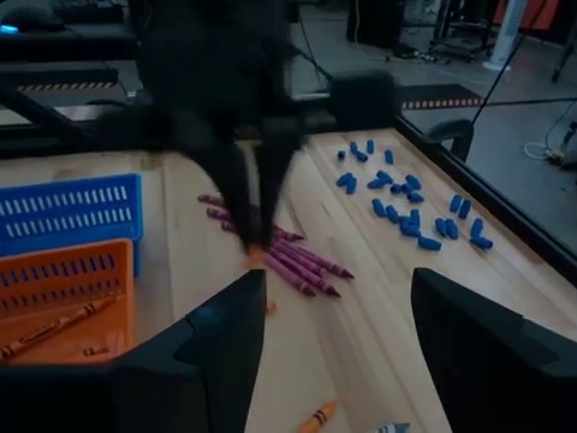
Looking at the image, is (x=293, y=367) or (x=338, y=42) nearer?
(x=293, y=367)

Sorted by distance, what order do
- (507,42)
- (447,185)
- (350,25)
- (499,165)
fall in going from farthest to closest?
(350,25)
(507,42)
(499,165)
(447,185)

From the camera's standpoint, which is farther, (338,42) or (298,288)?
(338,42)

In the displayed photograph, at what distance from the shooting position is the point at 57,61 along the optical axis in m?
0.881

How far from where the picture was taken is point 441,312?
8.5cm

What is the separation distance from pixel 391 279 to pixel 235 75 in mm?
266

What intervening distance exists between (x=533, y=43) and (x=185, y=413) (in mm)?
6198

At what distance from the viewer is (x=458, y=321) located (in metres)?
0.078

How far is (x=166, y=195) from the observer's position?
0.487 m

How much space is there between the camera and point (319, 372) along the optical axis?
0.985 feet

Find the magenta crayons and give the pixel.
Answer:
(287, 257)

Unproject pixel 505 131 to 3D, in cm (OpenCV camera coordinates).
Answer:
(155.6, -60.8, 273.1)

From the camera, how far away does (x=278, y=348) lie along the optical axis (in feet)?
1.037

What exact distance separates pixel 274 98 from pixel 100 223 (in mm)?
290

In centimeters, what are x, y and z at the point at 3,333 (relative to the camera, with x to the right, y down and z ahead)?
(-22.6, 9.3, 31.4)

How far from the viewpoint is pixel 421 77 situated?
3.572 m

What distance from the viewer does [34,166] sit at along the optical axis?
53.2 cm

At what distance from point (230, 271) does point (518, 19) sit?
441.3 cm
